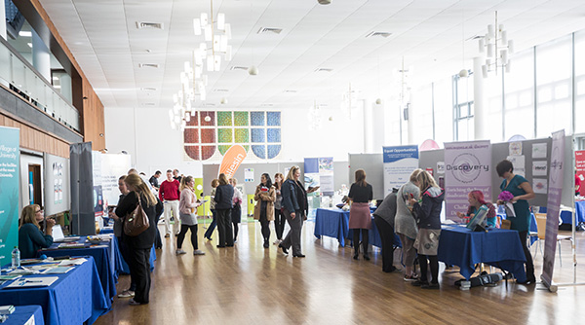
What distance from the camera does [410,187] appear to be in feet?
19.5

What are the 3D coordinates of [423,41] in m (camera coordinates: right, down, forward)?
(2.62, -2.42, 10.21)

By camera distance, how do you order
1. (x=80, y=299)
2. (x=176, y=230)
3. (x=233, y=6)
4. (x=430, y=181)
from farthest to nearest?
(x=176, y=230) → (x=233, y=6) → (x=430, y=181) → (x=80, y=299)

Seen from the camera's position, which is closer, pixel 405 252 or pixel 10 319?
pixel 10 319

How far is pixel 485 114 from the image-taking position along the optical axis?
40.5ft

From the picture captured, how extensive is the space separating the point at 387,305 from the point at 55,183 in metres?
5.54

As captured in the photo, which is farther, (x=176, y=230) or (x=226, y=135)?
(x=226, y=135)

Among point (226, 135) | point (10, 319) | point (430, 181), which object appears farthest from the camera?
point (226, 135)

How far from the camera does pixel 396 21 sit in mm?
8758

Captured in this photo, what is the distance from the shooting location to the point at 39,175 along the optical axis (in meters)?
7.48

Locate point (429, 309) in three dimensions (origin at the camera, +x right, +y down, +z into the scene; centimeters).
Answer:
(131, 142, 491)

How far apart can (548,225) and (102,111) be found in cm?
1599

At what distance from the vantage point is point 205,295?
580 cm

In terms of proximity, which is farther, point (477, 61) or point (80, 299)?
point (477, 61)

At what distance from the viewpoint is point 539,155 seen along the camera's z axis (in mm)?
6422

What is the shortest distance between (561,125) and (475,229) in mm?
6536

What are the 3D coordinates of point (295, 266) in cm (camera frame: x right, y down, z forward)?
(5, 151, 743)

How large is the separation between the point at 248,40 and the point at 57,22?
3.32 metres

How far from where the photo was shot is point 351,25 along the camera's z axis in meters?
8.94

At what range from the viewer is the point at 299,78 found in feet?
45.8

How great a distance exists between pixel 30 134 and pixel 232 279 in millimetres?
3397

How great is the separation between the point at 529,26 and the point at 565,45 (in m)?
1.90

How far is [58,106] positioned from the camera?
9461 mm
